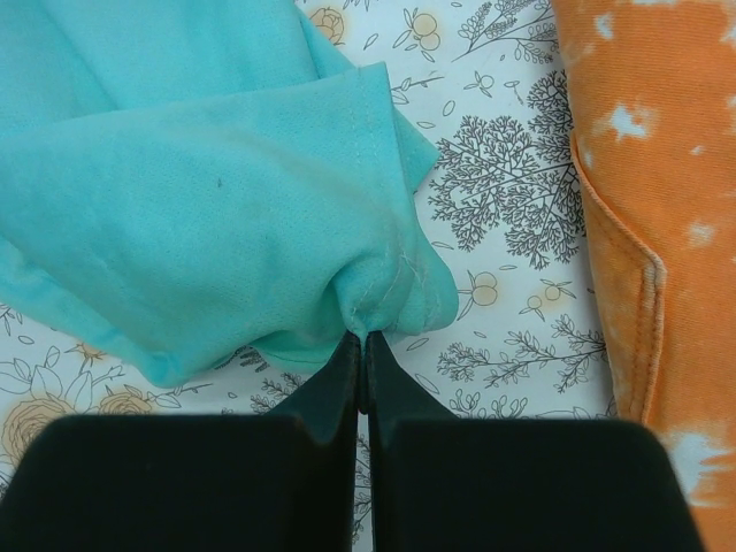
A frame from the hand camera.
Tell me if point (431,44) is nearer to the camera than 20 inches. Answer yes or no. Yes.
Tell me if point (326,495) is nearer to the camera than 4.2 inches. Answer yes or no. Yes.
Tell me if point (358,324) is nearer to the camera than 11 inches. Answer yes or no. Yes.
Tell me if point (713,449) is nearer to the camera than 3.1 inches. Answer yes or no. No.
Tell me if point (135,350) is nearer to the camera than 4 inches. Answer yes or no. No.
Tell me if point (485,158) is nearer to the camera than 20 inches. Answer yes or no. Yes.
